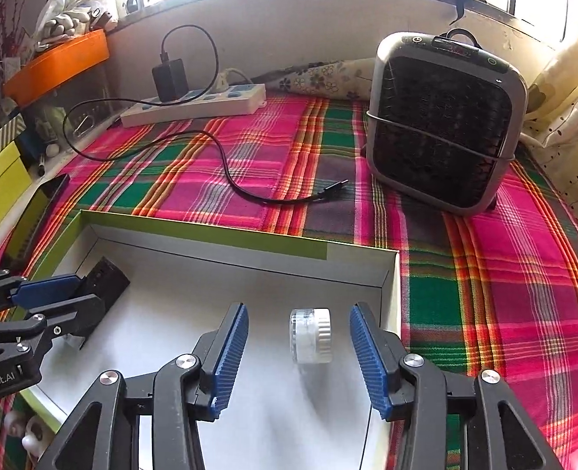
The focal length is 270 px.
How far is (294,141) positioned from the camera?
0.287m

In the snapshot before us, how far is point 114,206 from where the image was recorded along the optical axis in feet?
0.759

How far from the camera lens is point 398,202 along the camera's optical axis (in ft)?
0.688

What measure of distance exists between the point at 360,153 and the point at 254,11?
0.330m

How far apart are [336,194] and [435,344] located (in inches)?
5.46

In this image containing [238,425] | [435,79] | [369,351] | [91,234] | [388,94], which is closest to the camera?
[369,351]

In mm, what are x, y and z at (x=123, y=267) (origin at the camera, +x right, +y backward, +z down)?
(-127, -178, 24)

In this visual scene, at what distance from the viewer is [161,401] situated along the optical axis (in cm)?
5.7

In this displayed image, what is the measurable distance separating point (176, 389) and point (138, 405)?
0.017 meters

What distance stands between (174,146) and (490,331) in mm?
365

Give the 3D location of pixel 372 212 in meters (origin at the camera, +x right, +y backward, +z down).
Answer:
(0.064, -0.202, -0.017)

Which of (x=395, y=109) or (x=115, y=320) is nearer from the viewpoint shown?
(x=115, y=320)

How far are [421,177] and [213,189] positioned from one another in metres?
0.175

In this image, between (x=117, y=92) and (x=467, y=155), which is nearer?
(x=467, y=155)

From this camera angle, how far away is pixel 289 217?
7.98 inches

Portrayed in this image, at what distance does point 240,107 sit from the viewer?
1.127 feet

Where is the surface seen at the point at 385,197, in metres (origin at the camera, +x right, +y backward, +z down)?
(0.080, -0.214, -0.031)

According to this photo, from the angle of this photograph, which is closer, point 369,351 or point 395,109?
point 369,351

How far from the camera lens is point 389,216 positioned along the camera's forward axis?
0.652 ft

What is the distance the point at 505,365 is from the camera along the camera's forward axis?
11.0cm

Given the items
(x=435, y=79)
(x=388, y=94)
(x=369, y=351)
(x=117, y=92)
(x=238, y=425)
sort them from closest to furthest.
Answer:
(x=369, y=351)
(x=238, y=425)
(x=435, y=79)
(x=388, y=94)
(x=117, y=92)

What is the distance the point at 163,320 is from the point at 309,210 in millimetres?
132

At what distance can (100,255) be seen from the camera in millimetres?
188
